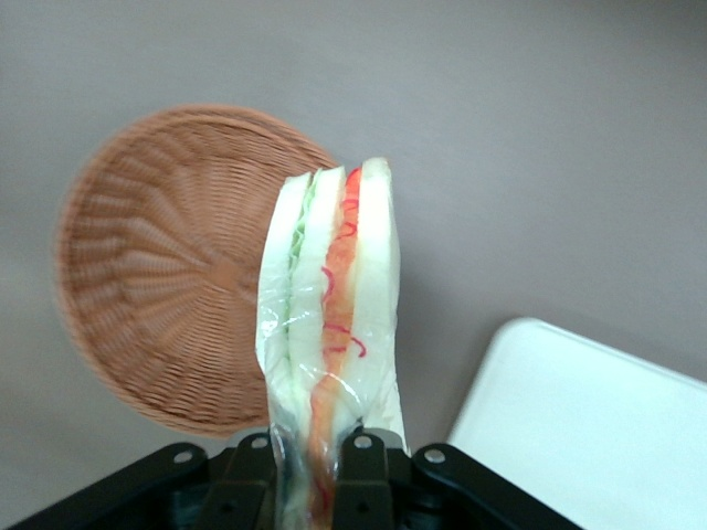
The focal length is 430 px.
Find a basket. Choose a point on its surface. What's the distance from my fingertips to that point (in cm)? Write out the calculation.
Where the fingertips would meet: pixel (324, 407), depth ≈ 16.3 cm
Basket: pixel (166, 218), depth ≈ 40.9 cm
Forward = object depth − fingertip depth = 40.9 − 16.3 = 24.6 cm
Right of the fingertips ≈ -17.0 cm
Down from the fingertips ≈ -10.3 cm
Distance = √(forward² + right² + down²) = √(24.6² + (-17.0)² + (-10.3)²) = 31.6 cm
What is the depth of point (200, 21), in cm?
39.6
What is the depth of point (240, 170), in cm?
39.6
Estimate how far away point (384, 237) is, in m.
0.163
